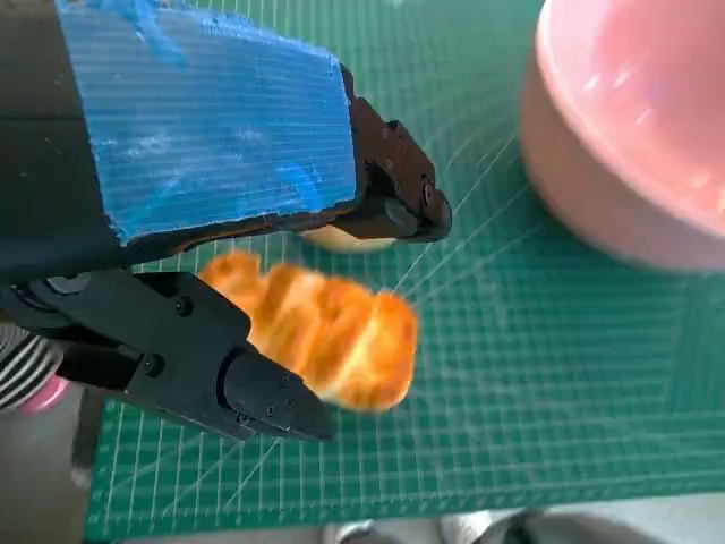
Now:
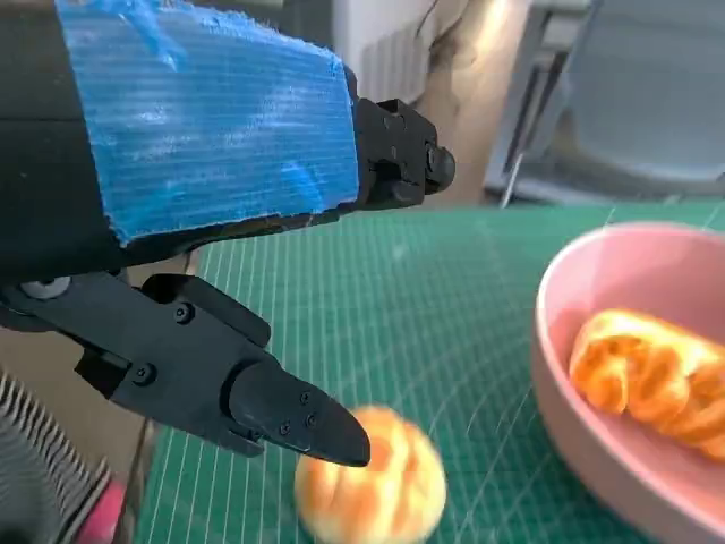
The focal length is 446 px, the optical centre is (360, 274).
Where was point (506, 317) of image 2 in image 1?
[502, 73]
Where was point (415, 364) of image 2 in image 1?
[404, 105]
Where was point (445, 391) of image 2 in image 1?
[432, 131]
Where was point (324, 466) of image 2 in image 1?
hidden
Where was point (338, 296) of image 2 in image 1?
[330, 34]
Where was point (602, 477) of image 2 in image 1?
[568, 180]
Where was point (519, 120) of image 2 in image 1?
out of view
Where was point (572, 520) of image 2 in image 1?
[530, 242]
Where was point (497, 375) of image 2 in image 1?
[484, 123]
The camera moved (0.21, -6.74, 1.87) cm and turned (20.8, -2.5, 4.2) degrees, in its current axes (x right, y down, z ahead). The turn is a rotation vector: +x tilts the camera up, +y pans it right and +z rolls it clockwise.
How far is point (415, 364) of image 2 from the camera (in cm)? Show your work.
Match in image 1: (404, 105)
Lens distortion: small
With the camera's turn undone = (404, 105) rotated by (-20.8, 2.5, -4.2) degrees = (414, 271)
Parallax in y = 271 − 364 = -93 px
Pixels from centre = 271 − 274 = -3 px
Depth = (focal length × move down − pixels from centre × move ahead) ÷ parallax = (446 × (-6.74) − (-3) × 1.87) ÷ (-93) = (-3006.04 − (-5.61)) ÷ (-93) = -3000.43 ÷ (-93) = 32.3 cm
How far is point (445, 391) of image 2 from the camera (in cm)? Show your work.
Match in image 1: (432, 131)
Lens distortion: small
With the camera's turn undone = (432, 131) rotated by (-20.8, 2.5, -4.2) degrees = (444, 292)
Parallax in y = 292 − 391 = -99 px
Pixels from centre = 292 − 274 = 18 px
Depth = (focal length × move down − pixels from centre × move ahead) ÷ parallax = (446 × (-6.74) − 18 × 1.87) ÷ (-99) = (-3006.04 − 33.66) ÷ (-99) = -3039.7 ÷ (-99) = 30.7 cm
